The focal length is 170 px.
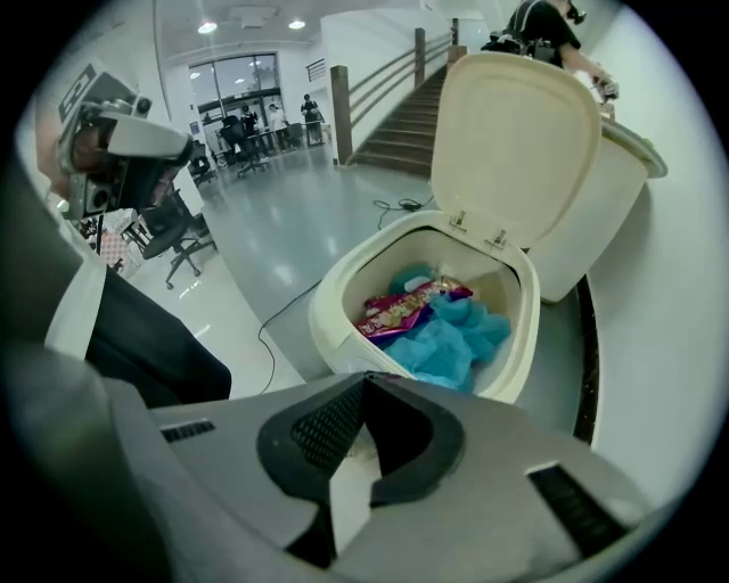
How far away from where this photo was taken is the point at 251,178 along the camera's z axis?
2401 millimetres

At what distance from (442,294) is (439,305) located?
3.0 centimetres

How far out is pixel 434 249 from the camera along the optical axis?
0.30 m

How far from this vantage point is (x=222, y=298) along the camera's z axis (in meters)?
1.10

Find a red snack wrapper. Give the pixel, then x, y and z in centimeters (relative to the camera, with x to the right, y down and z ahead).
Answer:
[399,310], at (5.7, 3.8, 26.7)

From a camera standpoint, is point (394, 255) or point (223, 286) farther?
point (223, 286)

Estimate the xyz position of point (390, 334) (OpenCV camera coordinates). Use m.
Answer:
(0.039, 0.070, 0.244)

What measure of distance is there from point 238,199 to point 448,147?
2.44m

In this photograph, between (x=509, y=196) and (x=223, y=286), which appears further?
(x=223, y=286)

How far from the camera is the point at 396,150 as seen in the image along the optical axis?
1868 mm

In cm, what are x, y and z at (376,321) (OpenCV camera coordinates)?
(2.0, 5.4, 25.8)

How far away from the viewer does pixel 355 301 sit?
262 millimetres

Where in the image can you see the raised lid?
[518,141]

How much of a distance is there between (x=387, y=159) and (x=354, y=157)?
0.57 meters

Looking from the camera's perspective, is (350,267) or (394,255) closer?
(350,267)

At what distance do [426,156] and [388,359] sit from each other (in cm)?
230.6

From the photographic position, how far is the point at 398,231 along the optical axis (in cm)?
24.9

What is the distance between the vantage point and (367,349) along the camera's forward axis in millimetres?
122

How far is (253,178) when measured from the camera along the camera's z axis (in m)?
2.37
